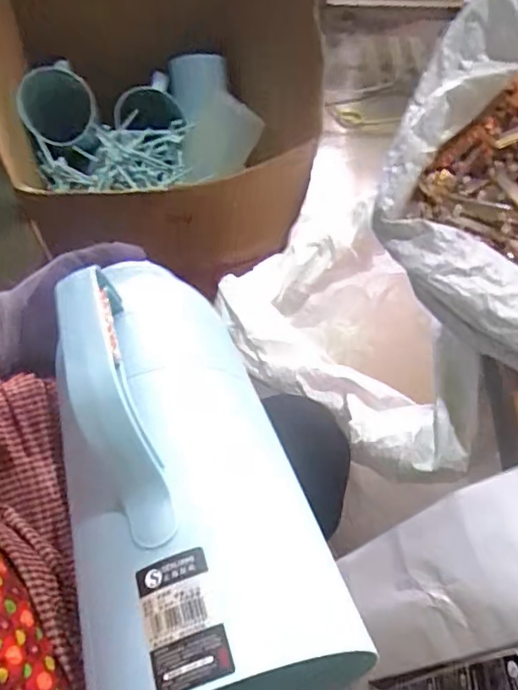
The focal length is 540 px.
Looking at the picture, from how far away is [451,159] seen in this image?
1.641 ft

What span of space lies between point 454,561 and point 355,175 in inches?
69.45

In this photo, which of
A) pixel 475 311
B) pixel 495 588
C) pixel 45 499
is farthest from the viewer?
pixel 45 499

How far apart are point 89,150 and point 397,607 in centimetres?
95.2

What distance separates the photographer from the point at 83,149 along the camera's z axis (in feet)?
3.43

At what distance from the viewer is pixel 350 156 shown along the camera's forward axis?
1951 millimetres

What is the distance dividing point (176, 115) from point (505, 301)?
0.94 meters

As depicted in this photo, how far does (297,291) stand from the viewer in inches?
27.58

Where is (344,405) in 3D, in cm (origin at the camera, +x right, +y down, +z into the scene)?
(8.6, 6.4, 55.5)

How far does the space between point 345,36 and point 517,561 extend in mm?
2348

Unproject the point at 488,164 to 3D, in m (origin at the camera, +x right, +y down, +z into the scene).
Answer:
(0.192, -0.146, 0.493)

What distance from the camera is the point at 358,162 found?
1.92 meters

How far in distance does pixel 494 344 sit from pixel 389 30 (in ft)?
6.53

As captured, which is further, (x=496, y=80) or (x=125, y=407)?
(x=496, y=80)

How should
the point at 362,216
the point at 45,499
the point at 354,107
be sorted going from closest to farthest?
the point at 45,499
the point at 362,216
the point at 354,107

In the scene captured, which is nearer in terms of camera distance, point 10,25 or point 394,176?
point 394,176

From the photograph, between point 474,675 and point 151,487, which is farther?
point 474,675

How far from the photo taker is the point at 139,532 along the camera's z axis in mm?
240

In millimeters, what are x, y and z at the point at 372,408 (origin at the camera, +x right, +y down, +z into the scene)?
(110, 64, 527)

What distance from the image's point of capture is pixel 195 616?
209 millimetres

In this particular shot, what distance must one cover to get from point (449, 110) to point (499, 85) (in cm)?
4.6

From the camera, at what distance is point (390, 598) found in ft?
1.26

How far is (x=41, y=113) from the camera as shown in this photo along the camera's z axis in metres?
1.05
